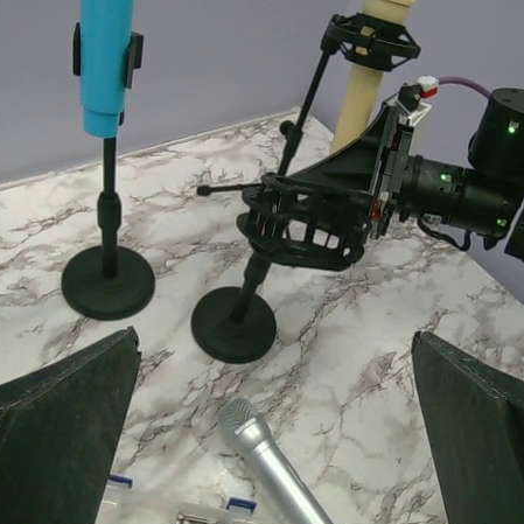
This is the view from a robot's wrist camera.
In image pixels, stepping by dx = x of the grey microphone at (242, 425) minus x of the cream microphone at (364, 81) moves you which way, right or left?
left
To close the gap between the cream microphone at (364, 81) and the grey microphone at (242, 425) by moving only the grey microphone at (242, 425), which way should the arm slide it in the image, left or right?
right
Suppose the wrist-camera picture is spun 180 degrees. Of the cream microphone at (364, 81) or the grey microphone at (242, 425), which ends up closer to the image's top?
the grey microphone
